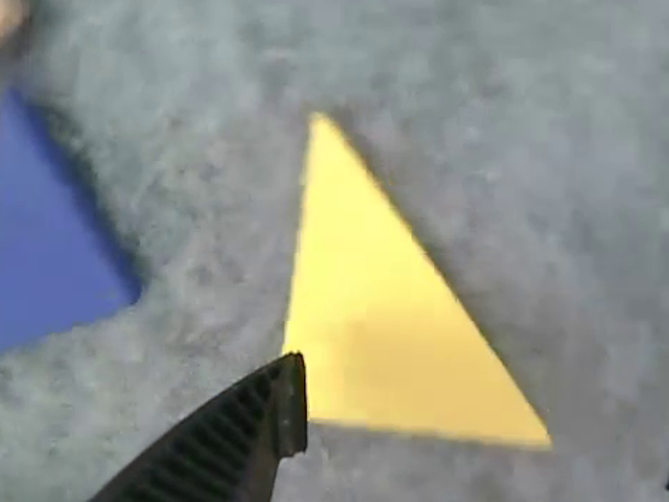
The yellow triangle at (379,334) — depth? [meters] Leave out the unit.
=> 0.155
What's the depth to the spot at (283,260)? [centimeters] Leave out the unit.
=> 14.7
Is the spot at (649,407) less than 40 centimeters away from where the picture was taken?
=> yep
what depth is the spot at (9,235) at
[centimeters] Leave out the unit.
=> 13.0
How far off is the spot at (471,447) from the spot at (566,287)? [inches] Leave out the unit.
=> 2.0
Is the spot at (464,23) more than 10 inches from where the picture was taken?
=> nope
